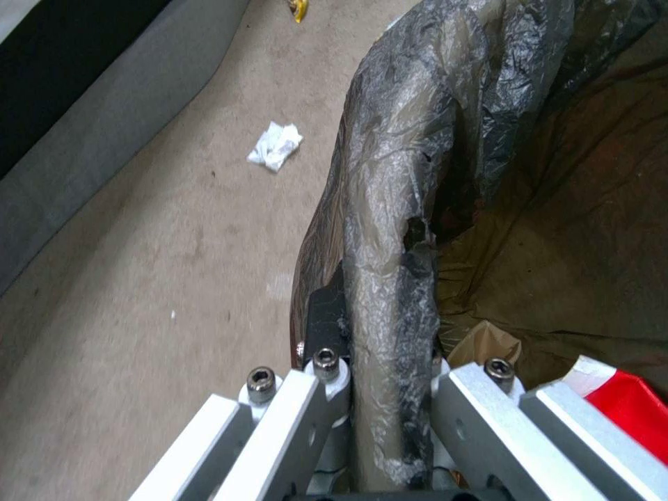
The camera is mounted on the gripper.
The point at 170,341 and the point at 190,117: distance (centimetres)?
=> It's about 51.7 centimetres.
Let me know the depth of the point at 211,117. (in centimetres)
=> Roughly 90.9 centimetres.
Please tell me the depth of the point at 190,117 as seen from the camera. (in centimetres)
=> Estimated at 90.8 centimetres.
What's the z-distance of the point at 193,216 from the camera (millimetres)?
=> 733 millimetres.
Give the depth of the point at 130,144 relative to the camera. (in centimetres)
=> Somewhere near 82.9 centimetres.
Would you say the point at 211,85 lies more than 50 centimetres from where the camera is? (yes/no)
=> yes
